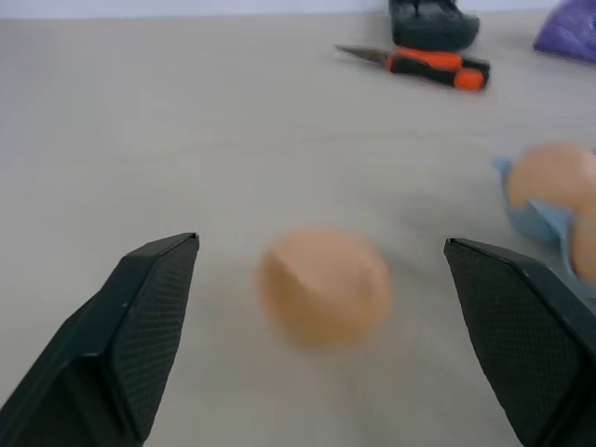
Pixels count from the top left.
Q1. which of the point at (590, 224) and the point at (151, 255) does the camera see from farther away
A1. The point at (590, 224) is the farther one.

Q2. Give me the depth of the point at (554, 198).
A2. It's 6.2 inches away.

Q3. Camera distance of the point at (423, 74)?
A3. It's about 14.8 inches away.

